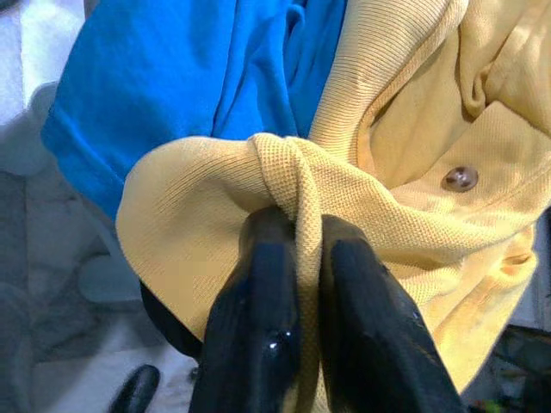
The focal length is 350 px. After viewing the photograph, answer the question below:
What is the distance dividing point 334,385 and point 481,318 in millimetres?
123

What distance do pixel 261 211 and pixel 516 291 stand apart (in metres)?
0.142

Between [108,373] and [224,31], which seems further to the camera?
[108,373]

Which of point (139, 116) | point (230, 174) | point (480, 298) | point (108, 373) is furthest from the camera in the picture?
point (108, 373)

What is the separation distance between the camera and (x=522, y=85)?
128mm

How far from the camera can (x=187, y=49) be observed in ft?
0.417

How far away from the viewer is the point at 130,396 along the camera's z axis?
2.183 feet

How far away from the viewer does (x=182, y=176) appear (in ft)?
0.318

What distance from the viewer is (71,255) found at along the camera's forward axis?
620 millimetres

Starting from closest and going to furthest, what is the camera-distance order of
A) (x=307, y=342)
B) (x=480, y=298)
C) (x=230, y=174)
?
(x=307, y=342)
(x=230, y=174)
(x=480, y=298)

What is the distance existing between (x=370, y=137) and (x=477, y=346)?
0.106 meters

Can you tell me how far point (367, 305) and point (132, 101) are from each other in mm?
107

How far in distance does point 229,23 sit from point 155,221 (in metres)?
0.077

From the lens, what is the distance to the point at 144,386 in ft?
2.231

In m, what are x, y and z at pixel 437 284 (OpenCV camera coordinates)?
(0.051, 0.025, 0.113)

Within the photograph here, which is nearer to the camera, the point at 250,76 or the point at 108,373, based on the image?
the point at 250,76

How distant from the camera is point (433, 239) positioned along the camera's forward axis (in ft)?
0.331

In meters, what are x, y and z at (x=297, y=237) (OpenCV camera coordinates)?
(0.004, 0.007, 0.076)

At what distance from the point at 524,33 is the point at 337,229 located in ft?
0.367

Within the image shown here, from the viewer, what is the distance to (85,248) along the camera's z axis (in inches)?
24.97

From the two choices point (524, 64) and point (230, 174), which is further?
point (524, 64)

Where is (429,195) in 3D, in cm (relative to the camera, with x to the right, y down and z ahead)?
(5.7, -0.4, 13.3)

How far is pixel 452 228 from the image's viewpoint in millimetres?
103
